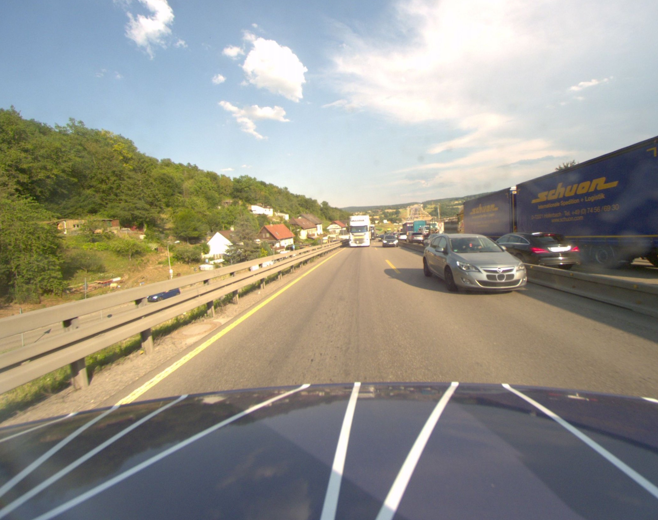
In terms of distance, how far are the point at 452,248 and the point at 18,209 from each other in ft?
150

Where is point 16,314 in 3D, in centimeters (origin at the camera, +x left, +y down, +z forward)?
(2877, 488, 3059)

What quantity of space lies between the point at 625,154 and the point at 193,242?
81.3 meters

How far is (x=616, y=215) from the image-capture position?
8572mm

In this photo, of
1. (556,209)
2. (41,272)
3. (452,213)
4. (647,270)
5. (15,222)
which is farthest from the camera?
(452,213)

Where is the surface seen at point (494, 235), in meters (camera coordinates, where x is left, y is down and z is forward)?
(-10.80, -1.56, 17.60)

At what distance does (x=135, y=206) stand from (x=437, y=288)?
244ft

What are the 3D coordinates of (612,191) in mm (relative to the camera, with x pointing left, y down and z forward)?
(-9605, -2299, 8627)

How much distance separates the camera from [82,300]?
38675 millimetres

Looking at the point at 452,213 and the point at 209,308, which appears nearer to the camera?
the point at 209,308

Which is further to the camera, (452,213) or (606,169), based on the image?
(452,213)

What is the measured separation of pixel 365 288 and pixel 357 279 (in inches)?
78.3

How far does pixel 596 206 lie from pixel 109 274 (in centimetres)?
5846

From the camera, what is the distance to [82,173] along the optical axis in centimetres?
6829

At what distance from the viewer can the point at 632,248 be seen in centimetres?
810

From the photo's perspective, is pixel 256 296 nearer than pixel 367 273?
Yes

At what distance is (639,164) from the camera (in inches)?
301

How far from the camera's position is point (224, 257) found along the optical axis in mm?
69757

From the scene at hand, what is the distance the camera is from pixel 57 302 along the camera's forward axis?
37688 millimetres

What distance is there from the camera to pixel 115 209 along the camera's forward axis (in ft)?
218

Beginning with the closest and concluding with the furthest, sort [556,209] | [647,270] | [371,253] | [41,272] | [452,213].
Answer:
[647,270]
[556,209]
[371,253]
[41,272]
[452,213]

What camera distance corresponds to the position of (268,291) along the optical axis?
31.7 feet

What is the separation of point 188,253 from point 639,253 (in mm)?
63829
